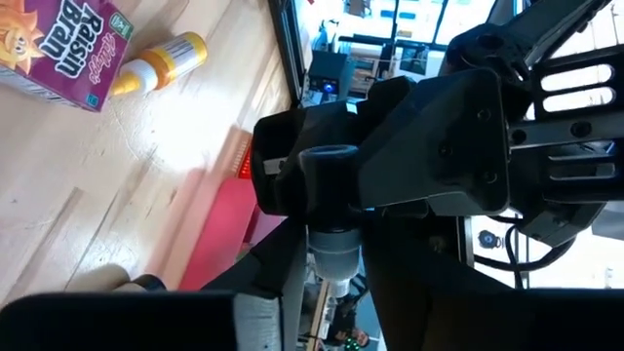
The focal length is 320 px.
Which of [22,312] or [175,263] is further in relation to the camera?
[175,263]

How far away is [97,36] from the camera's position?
20.5cm

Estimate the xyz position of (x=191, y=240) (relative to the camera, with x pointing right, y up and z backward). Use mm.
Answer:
(-169, -93, -450)

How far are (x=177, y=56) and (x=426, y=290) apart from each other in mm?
314

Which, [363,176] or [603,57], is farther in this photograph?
[603,57]

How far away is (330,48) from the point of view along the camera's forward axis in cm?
417.9

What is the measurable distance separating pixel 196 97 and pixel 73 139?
0.17 meters

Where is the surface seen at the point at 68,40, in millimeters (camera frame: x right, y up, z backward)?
(-144, 80, -187)

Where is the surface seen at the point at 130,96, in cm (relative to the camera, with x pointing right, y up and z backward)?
(-16.8, 7.3, -29.3)

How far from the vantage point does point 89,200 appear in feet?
0.89

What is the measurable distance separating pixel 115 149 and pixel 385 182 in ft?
0.91

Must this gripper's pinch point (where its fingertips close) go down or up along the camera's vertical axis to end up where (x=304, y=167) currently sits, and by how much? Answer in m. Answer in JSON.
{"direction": "up", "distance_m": 0.021}

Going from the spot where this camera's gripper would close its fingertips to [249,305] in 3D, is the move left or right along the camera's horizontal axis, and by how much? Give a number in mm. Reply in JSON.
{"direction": "left", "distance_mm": 18}

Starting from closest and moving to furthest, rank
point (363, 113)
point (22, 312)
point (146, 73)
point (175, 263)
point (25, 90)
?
point (22, 312) < point (363, 113) < point (25, 90) < point (146, 73) < point (175, 263)

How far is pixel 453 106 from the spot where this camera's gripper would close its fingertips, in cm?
6.1

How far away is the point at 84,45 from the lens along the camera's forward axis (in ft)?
0.65

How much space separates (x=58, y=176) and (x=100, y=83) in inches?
3.33

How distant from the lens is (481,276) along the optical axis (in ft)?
0.21

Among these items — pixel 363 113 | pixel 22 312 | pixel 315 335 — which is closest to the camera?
pixel 22 312

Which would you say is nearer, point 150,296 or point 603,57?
point 150,296

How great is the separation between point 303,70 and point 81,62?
0.60 meters

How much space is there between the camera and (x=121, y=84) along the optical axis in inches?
10.06

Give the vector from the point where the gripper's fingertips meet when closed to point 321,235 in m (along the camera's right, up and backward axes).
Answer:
(-0.007, 0.000, 0.010)

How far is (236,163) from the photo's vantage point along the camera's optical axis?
54.5 centimetres

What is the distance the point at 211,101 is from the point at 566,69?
38.9 centimetres

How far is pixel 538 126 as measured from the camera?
0.12m

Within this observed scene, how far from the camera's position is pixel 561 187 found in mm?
131
